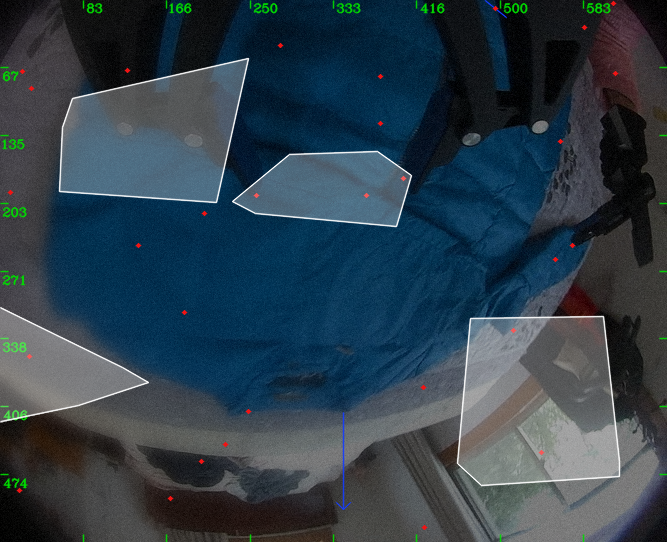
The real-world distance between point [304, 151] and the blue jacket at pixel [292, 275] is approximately 8.9 centimeters.
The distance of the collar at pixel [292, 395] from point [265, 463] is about 162.9 centimeters.
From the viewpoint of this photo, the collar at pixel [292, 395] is 28.4 centimeters away.
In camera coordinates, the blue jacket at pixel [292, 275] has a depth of 18.7 centimeters.
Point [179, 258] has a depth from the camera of 14.9 centimeters.
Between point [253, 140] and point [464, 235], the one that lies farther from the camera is point [464, 235].
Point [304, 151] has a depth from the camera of 14.7 centimeters.
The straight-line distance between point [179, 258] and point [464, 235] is 24.6 centimeters.
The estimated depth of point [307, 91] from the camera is 12.7 centimeters.
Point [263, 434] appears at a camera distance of 36.0 centimeters.
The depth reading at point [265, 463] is 127.4 centimeters.
